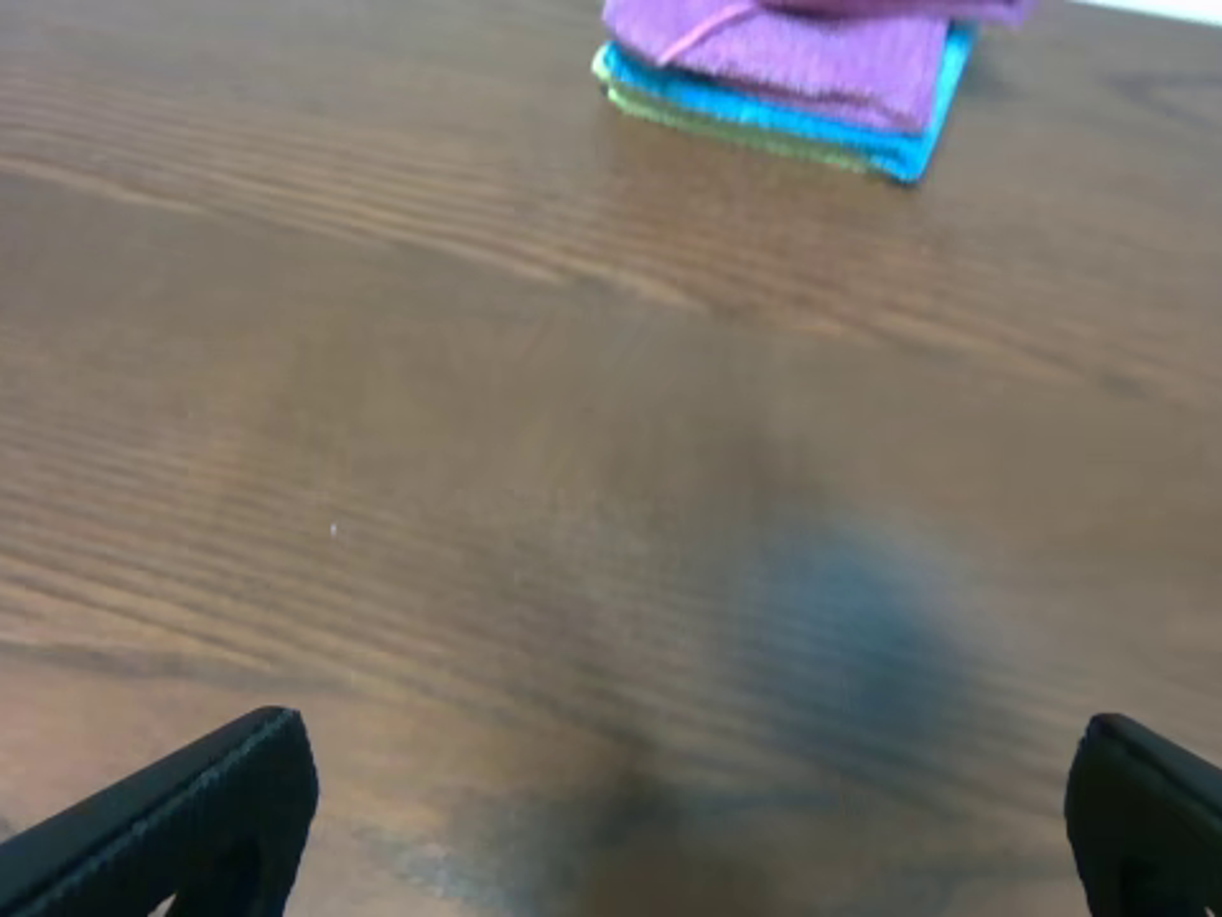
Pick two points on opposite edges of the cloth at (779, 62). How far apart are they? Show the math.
True span: about 13.9 cm
Opposite edges: (621, 50), (936, 74)
Apparent span = sqrt((936 - 621)^2 + (74 - 50)^2) = 316 px
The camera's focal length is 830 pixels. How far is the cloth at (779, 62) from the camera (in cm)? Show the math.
Depth = focal length * true span / apparent span = 830 * 13.9 / 316 = 36.5 cm
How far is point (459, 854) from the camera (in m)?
0.217
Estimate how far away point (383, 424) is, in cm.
29.6
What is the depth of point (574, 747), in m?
0.236
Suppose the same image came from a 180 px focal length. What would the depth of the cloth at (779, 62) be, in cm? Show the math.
Depth = focal length * true span / apparent span = 180 * 13.9 / 316 = 7.9 cm
